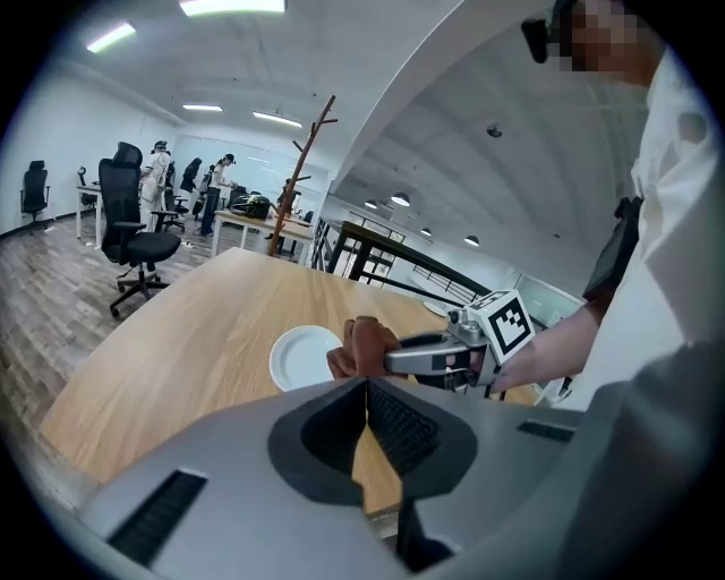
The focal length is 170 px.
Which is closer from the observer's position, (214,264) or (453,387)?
(453,387)

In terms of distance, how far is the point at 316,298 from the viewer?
1.718ft

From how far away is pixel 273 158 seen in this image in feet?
12.332

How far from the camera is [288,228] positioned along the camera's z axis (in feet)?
5.408

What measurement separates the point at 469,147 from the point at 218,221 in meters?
4.174

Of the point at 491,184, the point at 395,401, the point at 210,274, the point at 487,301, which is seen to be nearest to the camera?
the point at 395,401

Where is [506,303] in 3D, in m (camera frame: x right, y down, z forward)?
(0.167, 0.015, 0.165)

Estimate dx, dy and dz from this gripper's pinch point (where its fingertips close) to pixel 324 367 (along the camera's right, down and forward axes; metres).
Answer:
(-0.077, 0.083, 0.171)

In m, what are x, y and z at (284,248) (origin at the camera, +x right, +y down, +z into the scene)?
(-1.893, -1.001, 3.831)

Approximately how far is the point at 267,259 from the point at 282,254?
10.611 feet

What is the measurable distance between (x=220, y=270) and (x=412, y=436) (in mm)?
597

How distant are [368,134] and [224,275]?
7.592ft

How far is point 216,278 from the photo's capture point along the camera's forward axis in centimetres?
38.4

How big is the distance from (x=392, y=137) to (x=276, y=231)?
402.8cm

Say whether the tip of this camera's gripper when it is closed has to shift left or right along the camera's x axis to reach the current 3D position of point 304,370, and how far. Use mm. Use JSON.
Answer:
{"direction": "left", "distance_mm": 106}

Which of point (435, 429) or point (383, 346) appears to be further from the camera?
point (383, 346)

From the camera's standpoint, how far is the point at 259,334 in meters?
0.292

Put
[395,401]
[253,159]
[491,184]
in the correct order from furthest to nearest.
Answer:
[253,159] > [491,184] > [395,401]

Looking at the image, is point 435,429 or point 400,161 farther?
point 400,161

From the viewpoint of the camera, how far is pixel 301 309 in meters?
0.434

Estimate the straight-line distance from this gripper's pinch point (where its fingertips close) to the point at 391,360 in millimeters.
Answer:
95

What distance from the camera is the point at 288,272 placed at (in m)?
0.616

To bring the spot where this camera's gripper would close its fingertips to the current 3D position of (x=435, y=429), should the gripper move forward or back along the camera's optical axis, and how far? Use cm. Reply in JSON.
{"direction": "back", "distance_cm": 5.8}

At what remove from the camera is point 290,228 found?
1.717 meters

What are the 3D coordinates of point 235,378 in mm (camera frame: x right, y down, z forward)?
(-183, 126, 193)

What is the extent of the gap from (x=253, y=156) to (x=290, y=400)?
5964mm

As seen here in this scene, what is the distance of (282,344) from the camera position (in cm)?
27.8
